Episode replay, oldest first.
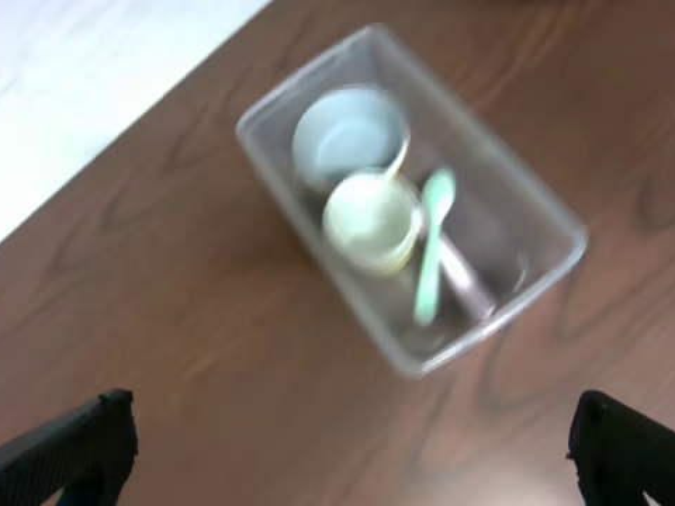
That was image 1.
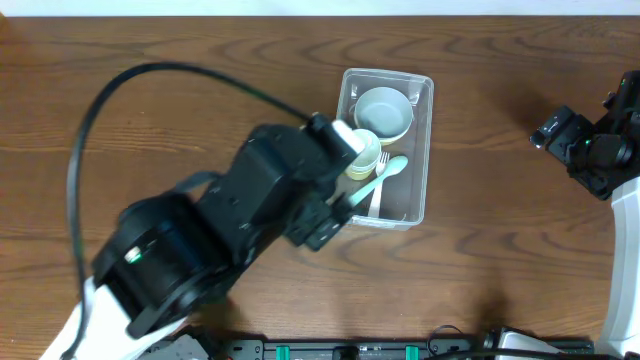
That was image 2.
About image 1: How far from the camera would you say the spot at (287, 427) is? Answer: 470 mm
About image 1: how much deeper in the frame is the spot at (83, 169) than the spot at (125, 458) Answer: 542 mm
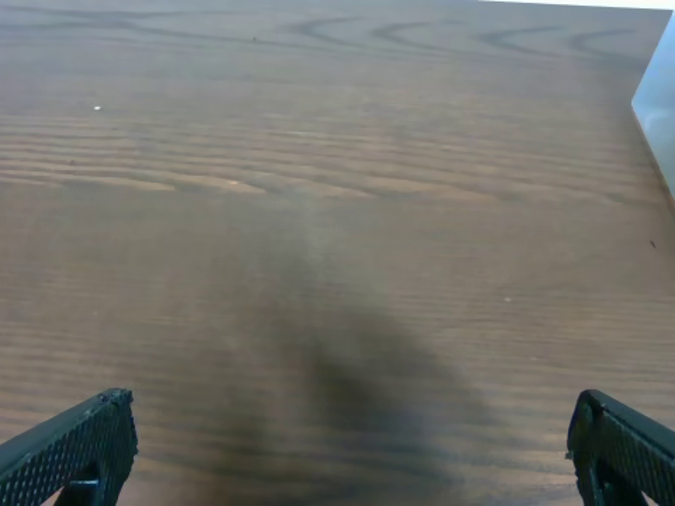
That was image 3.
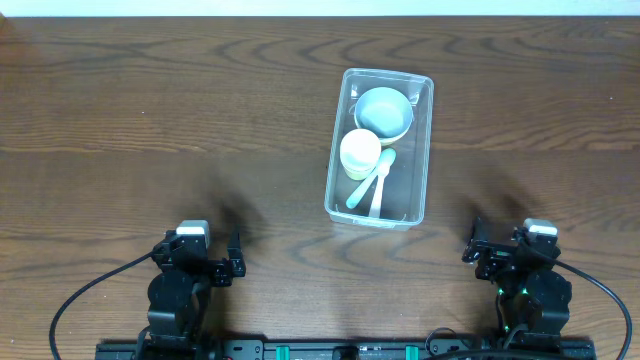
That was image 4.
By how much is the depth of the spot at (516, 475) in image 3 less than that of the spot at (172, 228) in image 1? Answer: 373 mm
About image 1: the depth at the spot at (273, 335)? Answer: 503 mm
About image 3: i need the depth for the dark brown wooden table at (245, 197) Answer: 310 mm
